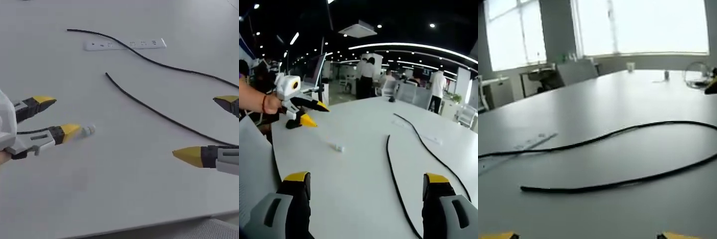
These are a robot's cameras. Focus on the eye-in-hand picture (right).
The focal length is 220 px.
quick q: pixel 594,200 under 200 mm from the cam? Nope
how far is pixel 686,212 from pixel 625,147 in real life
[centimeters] Best guess: 24.1 cm.
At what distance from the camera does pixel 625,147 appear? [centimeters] About 50.1 cm.
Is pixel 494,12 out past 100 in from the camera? Yep
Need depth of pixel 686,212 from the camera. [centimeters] That's 27.7 cm.
